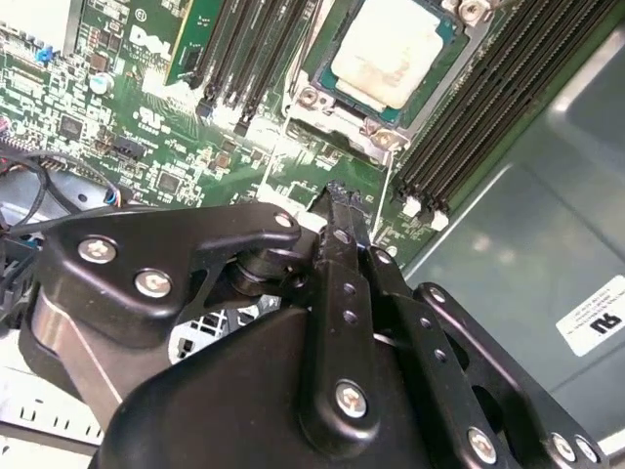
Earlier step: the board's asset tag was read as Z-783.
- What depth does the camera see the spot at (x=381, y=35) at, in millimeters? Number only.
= 179
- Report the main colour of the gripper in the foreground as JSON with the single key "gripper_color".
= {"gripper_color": "black"}
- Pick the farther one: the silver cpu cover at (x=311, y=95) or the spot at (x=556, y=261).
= silver cpu cover at (x=311, y=95)
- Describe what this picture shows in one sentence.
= A black robotic gripper reaches over a green Dell circuit board with an exposed processor between dark memory slots, inside a grey metal case.
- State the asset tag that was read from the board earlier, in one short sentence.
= The asset tag was Z-783.
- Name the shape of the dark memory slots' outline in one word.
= Rectangular
